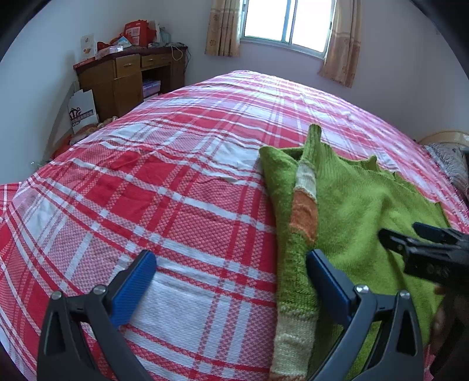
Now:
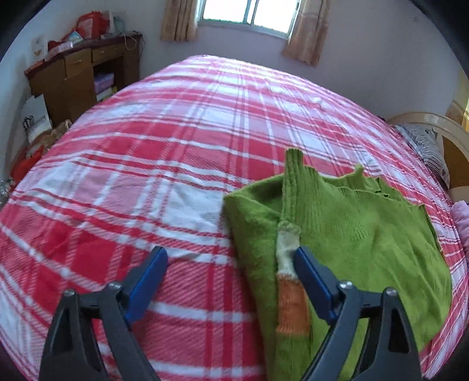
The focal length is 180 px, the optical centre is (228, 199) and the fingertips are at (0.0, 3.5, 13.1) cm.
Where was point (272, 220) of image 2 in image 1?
[293, 163]
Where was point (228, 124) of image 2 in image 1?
[265, 117]
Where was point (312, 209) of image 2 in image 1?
[325, 167]
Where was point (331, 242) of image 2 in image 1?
[341, 193]
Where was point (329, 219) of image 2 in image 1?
[340, 179]
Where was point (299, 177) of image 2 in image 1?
[317, 140]
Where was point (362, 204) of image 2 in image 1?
[373, 180]
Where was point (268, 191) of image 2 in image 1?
[292, 154]
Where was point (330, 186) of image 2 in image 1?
[344, 162]
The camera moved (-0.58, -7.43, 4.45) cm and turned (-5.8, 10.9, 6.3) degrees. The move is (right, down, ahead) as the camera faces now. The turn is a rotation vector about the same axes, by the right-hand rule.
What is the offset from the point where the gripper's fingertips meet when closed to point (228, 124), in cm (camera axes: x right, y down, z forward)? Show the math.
Match in image 1: (265, 117)
Lens distortion: too large to triangulate
Estimated depth ≈ 24.4 cm
Right of the camera ≈ -0.1 cm
Down from the camera ≈ -10.9 cm
From the fingertips = (right, down, depth) − fingertips = (-0.1, -10.9, 24.4) − (0.0, 3.5, 13.1) = (-0.1, -14.4, 11.3) cm
Would the fingertips close on that exact spot? no
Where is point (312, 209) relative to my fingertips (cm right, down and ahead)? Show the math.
Match in image 1: (325, 167)
Lens distortion: too large to triangulate
Estimated depth ≈ 14.7 cm
Right of the camera ≈ 7.4 cm
Down from the camera ≈ 0.9 cm
From the fingertips = (right, down, depth) − fingertips = (7.4, 0.9, 14.7) − (0.0, 3.5, 13.1) = (7.4, -2.6, 1.6) cm
Would the fingertips close on that exact spot? no
